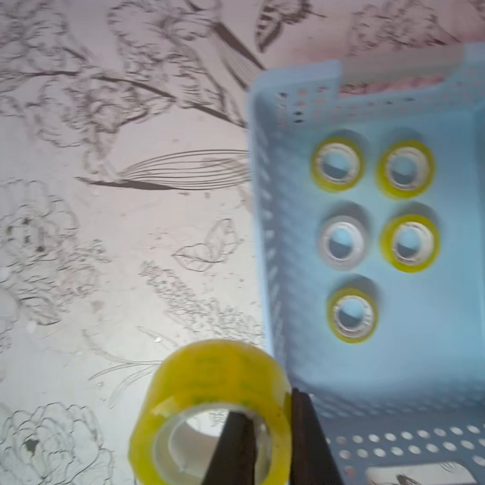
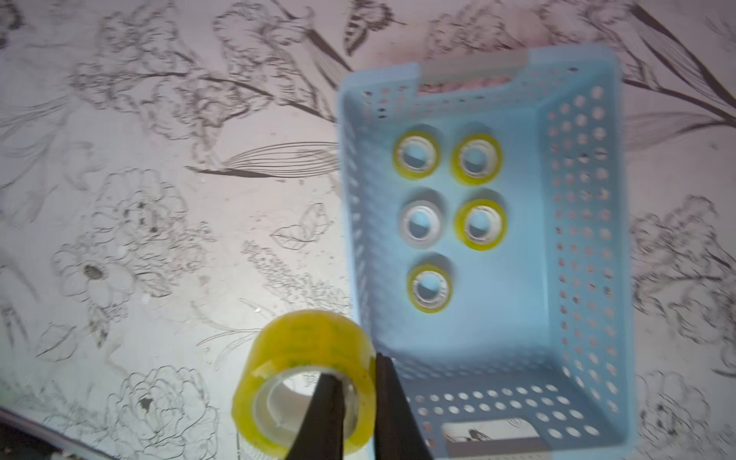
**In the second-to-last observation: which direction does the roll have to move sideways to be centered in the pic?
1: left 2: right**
1: left

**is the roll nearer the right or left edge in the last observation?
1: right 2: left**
1: right

